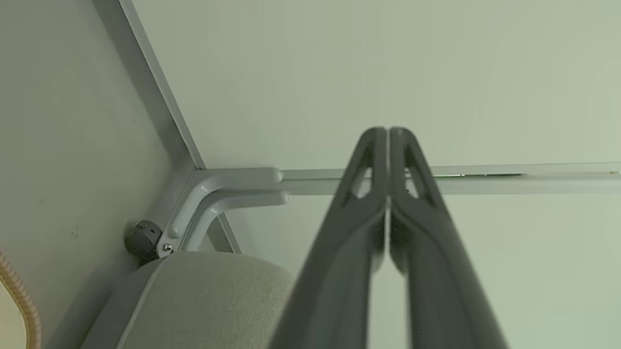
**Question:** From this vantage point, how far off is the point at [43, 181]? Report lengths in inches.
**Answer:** about 25.2 inches

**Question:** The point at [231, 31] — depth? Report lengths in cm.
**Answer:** about 69.0 centimetres

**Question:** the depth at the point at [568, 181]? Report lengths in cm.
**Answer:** about 78.8 centimetres

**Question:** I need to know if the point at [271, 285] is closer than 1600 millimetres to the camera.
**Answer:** yes

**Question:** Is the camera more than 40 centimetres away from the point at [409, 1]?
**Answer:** yes

